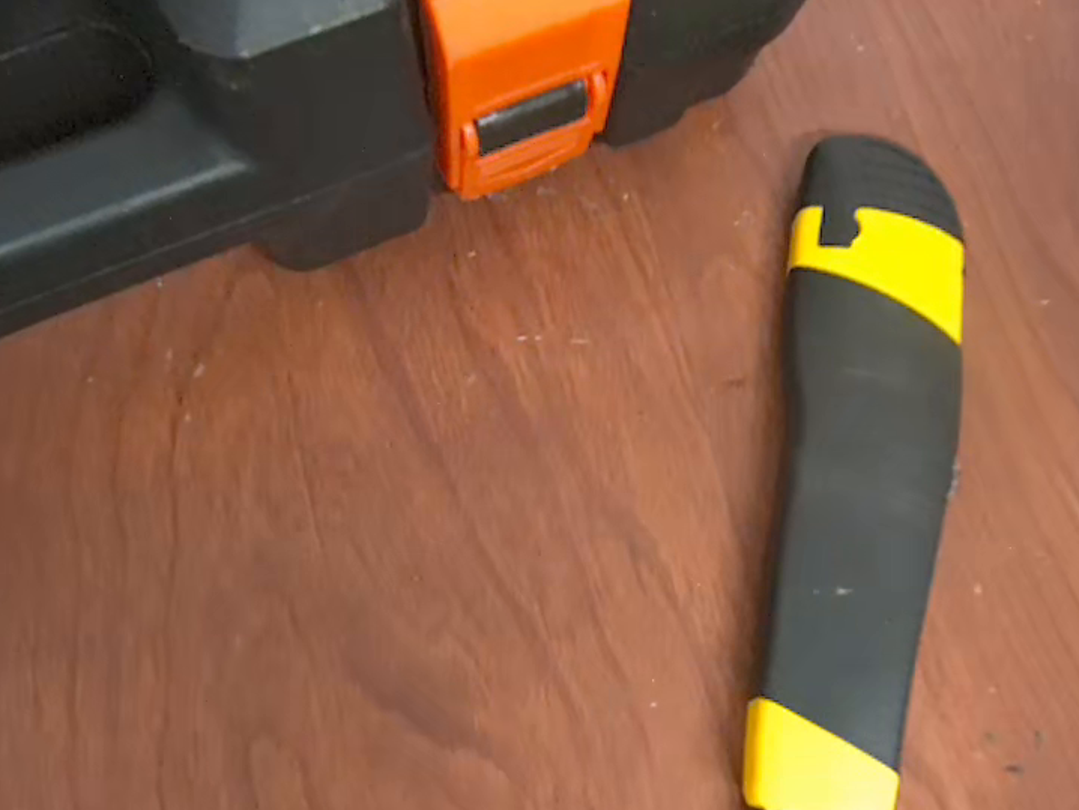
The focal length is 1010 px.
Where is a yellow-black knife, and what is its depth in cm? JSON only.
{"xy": [866, 499], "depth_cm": 20.5}
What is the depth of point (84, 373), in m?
0.211
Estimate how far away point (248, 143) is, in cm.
16.9
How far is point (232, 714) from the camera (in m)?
0.199
